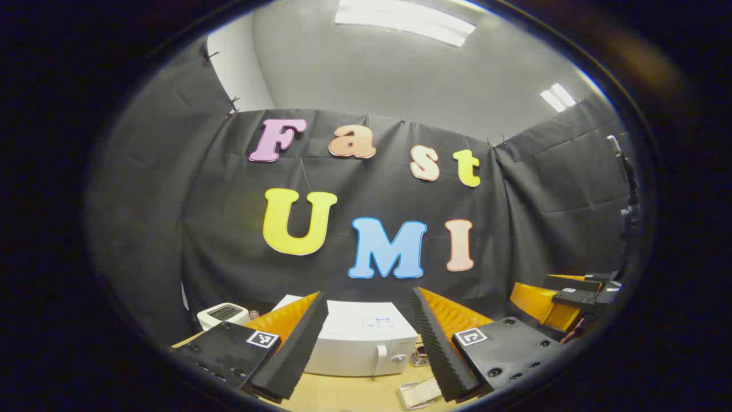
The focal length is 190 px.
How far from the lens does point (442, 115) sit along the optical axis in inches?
77.69

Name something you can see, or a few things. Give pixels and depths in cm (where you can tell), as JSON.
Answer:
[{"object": "white microwave oven", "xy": [366, 337], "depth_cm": 38.0}, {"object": "round knob", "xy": [398, 357]}]

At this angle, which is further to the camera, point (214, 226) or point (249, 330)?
point (214, 226)

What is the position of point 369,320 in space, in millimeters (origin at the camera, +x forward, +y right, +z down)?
(482, 8, 396)

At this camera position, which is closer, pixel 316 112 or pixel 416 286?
pixel 416 286

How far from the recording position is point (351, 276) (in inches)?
30.69

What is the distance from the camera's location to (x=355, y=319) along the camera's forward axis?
48.9 centimetres

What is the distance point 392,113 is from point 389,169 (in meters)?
1.684

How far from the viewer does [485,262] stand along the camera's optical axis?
84.1 cm

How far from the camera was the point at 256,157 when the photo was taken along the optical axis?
0.832 m

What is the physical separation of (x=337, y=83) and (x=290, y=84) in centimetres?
66.2

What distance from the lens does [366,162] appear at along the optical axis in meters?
0.938

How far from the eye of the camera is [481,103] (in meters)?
1.598

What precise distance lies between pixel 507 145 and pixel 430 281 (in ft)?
4.033

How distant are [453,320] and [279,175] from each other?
36.99 inches

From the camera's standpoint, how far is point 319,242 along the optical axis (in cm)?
78.6

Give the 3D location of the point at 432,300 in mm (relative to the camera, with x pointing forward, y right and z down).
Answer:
(132, 56, 88)
